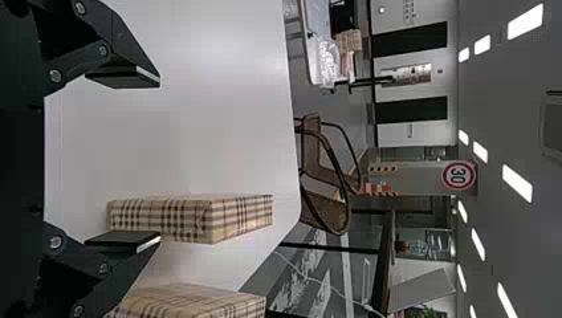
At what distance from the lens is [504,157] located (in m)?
4.97

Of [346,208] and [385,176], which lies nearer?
[346,208]

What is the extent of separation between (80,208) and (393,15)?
9.59 m

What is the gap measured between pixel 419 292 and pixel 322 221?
45.9 cm

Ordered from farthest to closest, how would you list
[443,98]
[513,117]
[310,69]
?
[443,98]
[513,117]
[310,69]

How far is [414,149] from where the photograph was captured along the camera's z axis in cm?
880.2

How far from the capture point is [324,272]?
3667mm

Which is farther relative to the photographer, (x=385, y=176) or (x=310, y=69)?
(x=385, y=176)

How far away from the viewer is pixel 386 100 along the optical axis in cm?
875.0

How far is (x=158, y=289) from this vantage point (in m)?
0.27

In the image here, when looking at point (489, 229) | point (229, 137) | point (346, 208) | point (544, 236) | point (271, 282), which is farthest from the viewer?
point (489, 229)

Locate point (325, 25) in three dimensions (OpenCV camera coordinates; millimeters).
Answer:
(188, -614, 1332)

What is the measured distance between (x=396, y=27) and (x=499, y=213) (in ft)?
18.68

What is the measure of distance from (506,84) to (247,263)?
19.146 ft

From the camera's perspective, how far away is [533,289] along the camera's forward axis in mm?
4176

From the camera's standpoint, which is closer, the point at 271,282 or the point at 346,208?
the point at 346,208

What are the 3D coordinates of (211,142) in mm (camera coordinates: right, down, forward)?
(-98, -21, 384)

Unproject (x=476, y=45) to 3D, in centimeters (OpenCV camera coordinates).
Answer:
(419.0, -245.7, 624.0)

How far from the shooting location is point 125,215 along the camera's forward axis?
226mm

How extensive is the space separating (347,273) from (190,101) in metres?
5.11

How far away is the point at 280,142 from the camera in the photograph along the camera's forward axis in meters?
0.58

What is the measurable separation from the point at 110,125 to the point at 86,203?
6.9 centimetres

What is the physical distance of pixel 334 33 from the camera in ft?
5.04
